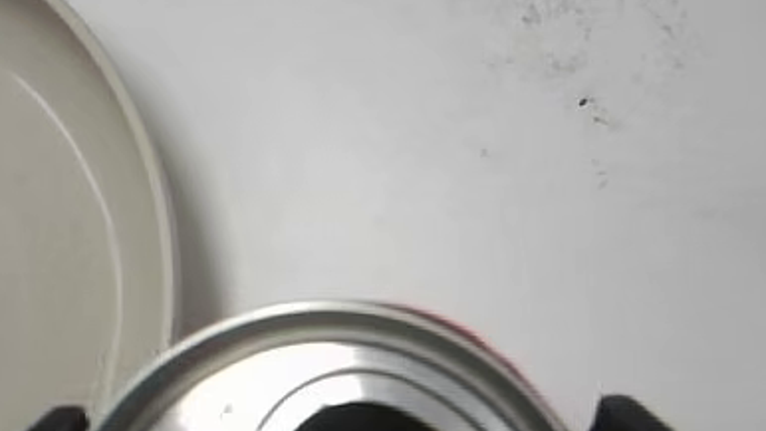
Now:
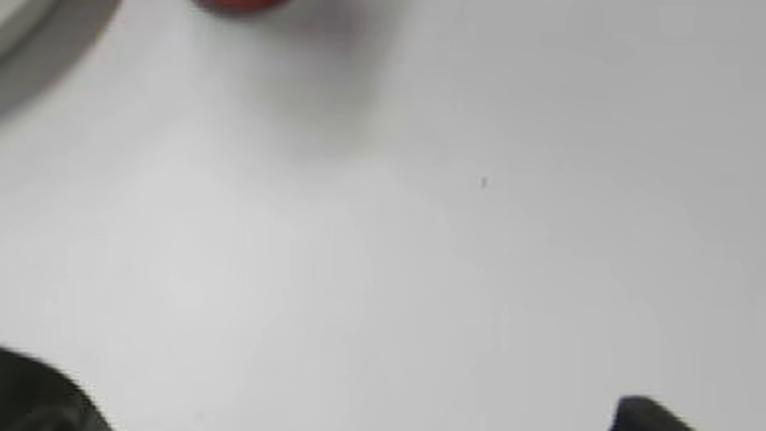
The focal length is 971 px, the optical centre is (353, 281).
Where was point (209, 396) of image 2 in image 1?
out of view
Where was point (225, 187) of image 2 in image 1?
out of view
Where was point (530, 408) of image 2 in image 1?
out of view
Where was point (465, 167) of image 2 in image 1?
out of view
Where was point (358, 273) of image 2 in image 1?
out of view
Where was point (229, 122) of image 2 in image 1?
out of view
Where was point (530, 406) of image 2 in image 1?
out of view
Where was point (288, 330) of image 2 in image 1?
out of view
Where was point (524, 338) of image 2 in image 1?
out of view
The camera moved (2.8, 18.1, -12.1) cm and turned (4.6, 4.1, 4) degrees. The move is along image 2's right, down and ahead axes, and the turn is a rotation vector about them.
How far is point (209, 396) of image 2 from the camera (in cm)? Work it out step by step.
In image 1: out of view, so can't triangulate
Depth: about 29.8 cm
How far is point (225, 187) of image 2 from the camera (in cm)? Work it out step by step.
In image 1: out of view, so can't triangulate
Depth: about 31.5 cm
